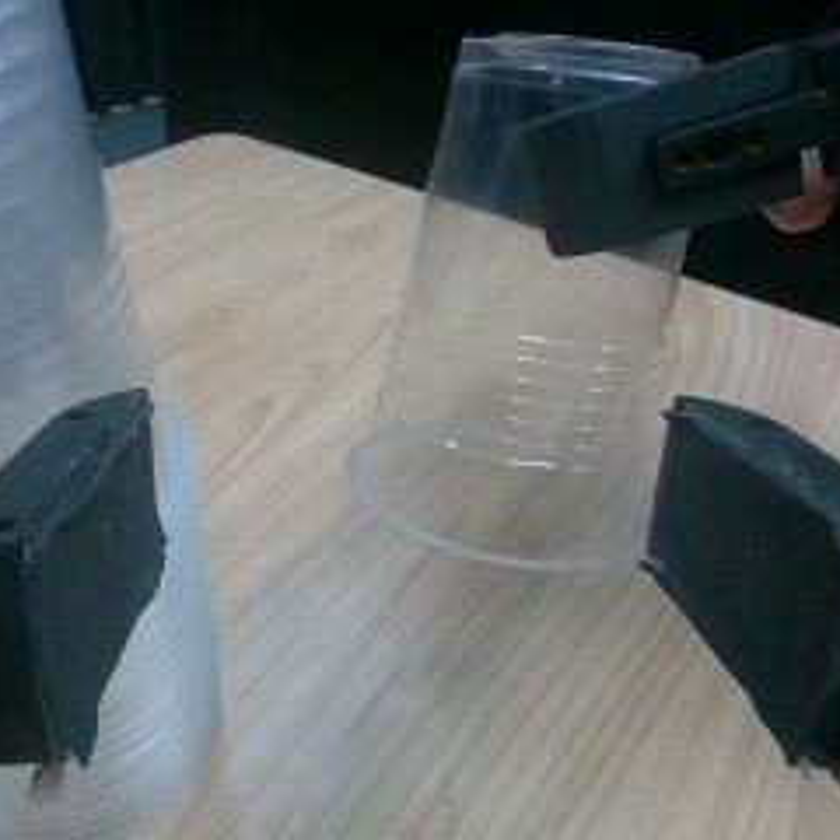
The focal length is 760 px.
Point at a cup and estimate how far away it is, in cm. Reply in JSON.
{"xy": [453, 467], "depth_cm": 15.3}
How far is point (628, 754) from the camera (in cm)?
19.7
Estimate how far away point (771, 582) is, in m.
0.08
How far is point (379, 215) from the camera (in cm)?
45.8
